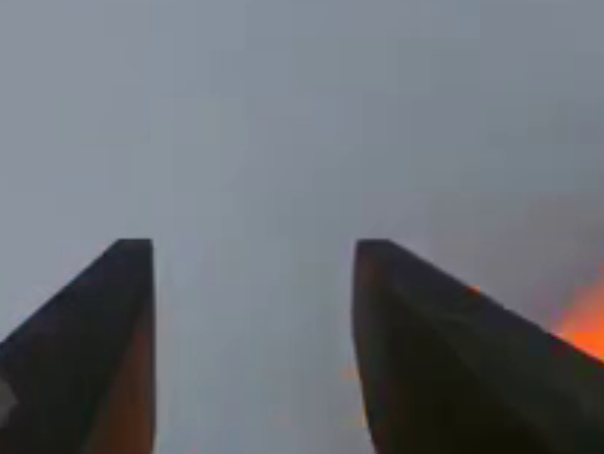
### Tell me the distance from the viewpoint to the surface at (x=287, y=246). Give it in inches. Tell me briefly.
Looks like 10.8 in.

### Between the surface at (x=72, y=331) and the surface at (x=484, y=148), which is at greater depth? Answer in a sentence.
The farther one is the surface at (x=484, y=148).

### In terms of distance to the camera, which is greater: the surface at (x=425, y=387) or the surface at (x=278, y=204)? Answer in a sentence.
That would be the surface at (x=278, y=204).

